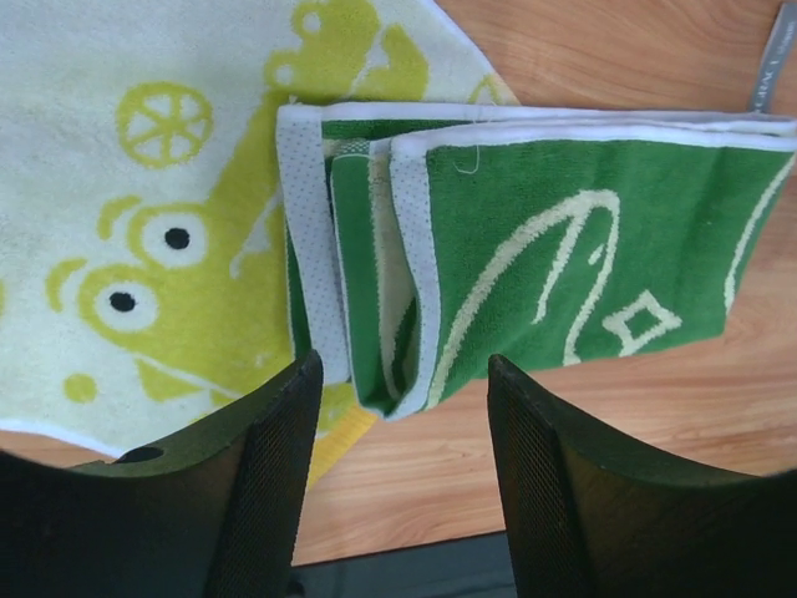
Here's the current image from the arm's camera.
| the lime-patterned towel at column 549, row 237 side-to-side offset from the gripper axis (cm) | right by 6 |
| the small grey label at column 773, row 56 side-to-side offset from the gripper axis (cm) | right by 18 |
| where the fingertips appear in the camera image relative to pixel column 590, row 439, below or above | above |
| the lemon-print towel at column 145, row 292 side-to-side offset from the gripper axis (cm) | left by 10 |
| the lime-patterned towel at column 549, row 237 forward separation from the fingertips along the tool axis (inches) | 3 |
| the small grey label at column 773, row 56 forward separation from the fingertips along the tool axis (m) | 0.16 |
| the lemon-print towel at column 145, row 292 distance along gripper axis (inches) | 2 |
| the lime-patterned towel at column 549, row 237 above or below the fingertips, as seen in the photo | above |
